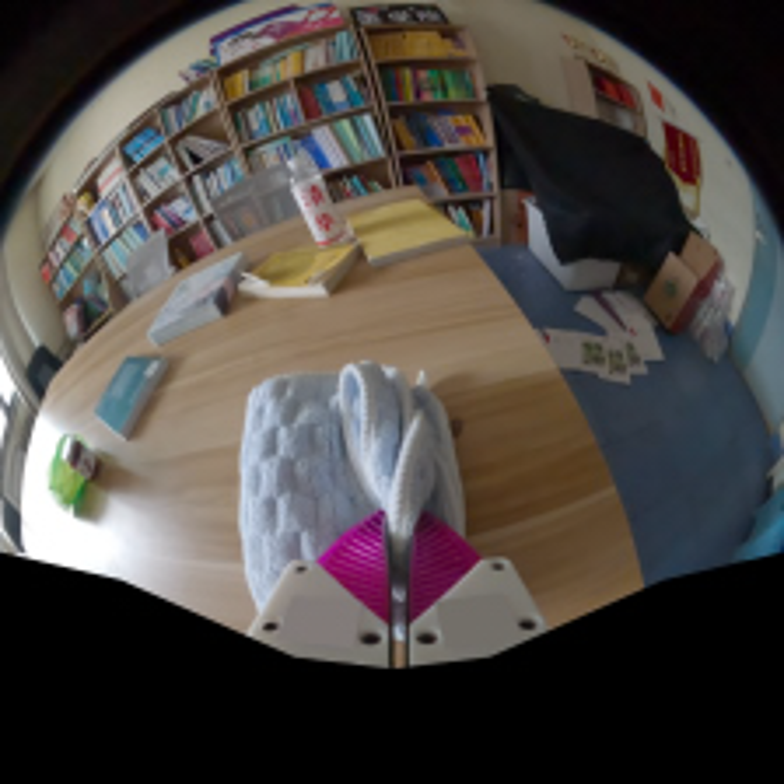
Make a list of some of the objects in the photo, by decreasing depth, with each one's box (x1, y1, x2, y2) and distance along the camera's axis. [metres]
- wooden bookshelf: [217, 24, 396, 189]; 1.476 m
- cardboard box: [525, 200, 620, 290]; 1.322 m
- yellow book: [392, 119, 416, 150]; 1.282 m
- yellow book: [346, 200, 472, 266]; 0.530 m
- white plastic bottle: [287, 147, 354, 248]; 0.510 m
- gray book: [147, 252, 245, 346]; 0.493 m
- yellow book: [238, 242, 360, 298]; 0.489 m

